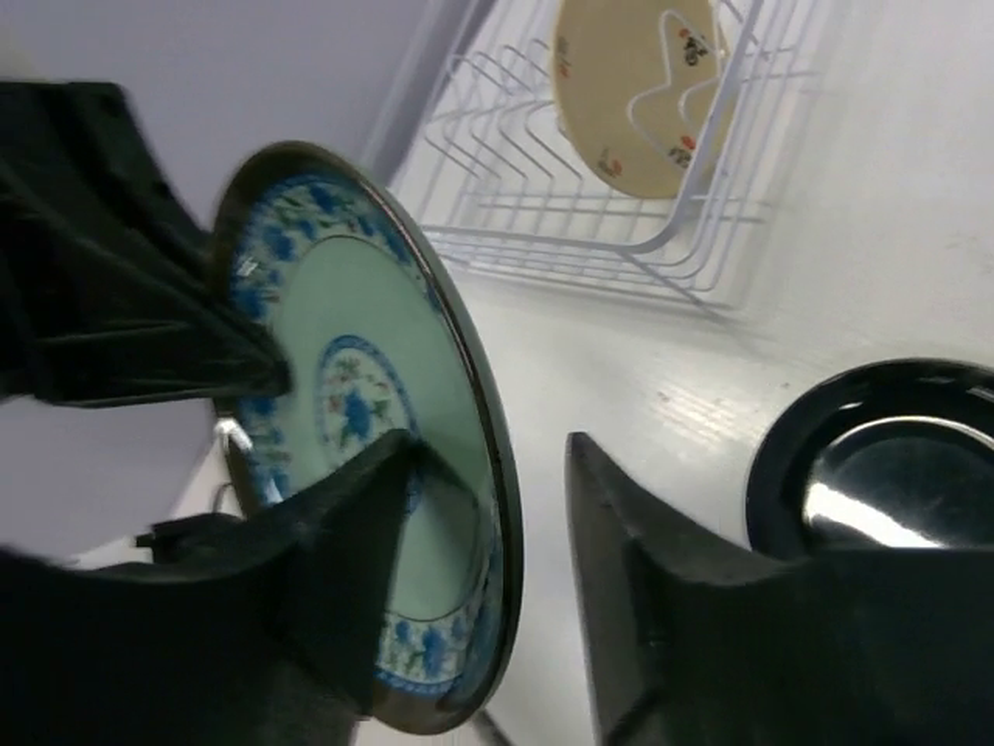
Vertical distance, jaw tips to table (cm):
25
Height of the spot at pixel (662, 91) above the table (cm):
7
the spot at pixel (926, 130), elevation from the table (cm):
0
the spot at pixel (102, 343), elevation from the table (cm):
30
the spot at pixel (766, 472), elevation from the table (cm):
2
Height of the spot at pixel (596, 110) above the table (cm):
10
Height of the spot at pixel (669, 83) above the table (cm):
7
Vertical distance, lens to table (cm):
36
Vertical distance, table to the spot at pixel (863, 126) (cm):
0
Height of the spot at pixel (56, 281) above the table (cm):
32
